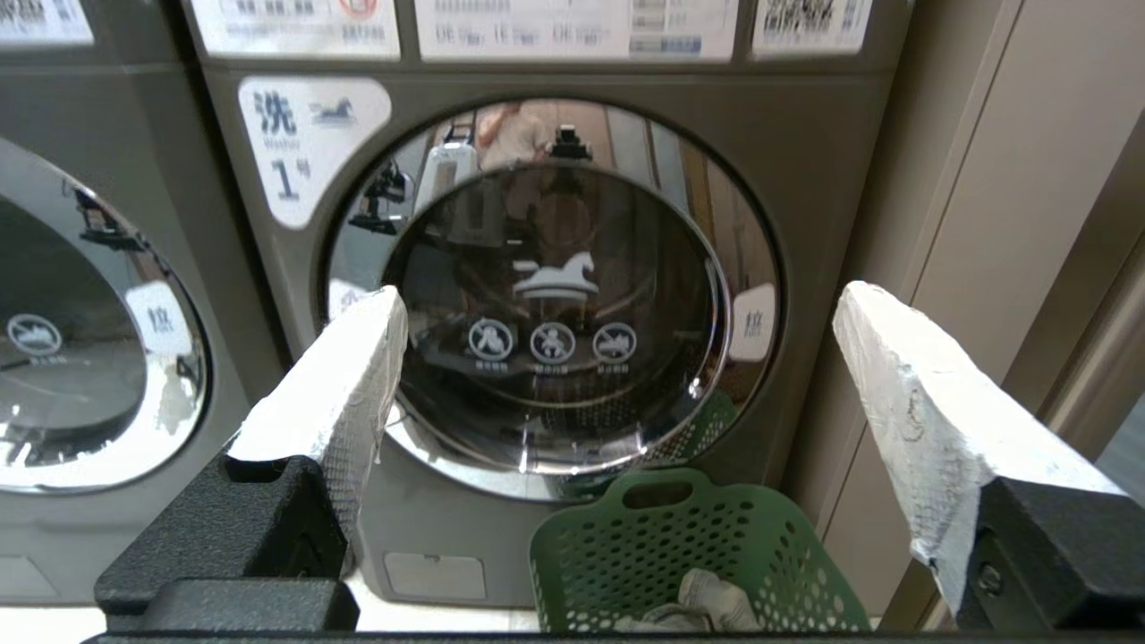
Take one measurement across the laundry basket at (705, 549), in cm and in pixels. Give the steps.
Physical span ≈ 39.4 cm
Endpoints: (530, 550), (824, 549)
Apparent span = √((824 − 530)² + (550 − 549)²) = 294 px
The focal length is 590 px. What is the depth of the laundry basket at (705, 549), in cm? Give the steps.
Distance = focal length × physical span / apparent span = 590 × 39.4 / 294 = 79.1 cm
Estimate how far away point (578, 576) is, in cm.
87.1
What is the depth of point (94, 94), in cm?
56.7
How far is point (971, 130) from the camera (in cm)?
55.7
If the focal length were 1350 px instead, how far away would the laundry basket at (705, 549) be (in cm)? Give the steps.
Distance = focal length × physical span / apparent span = 1350 × 39.4 / 294 = 180.9 cm
